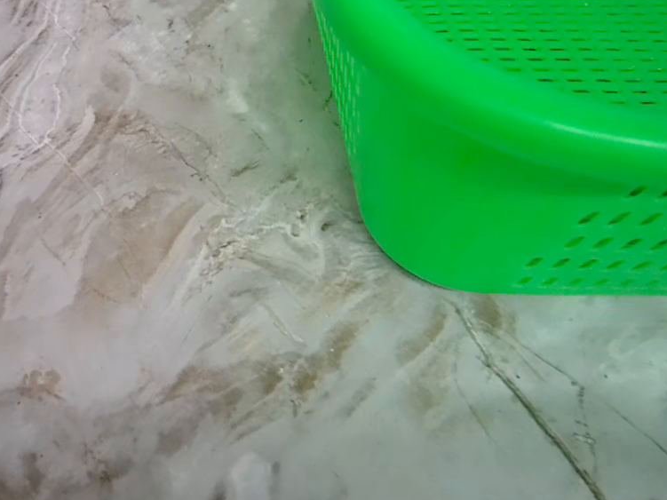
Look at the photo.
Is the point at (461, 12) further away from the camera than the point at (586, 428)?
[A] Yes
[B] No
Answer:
A
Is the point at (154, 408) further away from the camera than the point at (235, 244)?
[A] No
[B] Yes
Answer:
A
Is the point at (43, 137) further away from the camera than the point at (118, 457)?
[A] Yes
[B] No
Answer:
A
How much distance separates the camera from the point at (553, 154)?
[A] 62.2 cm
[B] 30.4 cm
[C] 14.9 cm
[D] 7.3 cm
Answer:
C
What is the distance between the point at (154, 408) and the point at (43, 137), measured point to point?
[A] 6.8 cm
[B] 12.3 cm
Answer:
B
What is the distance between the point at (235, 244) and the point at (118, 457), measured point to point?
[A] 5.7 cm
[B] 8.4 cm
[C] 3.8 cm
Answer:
B
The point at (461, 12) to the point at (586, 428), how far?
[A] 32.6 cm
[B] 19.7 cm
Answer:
B
